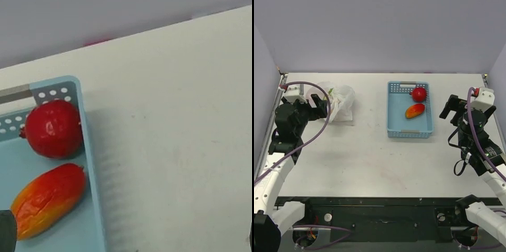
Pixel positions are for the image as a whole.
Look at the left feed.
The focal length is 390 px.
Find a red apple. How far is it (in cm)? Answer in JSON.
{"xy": [53, 128], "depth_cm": 47.2}
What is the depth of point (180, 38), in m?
0.621
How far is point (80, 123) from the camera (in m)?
0.483
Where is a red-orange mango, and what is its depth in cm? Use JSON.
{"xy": [48, 200], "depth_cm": 44.5}
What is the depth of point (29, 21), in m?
0.596
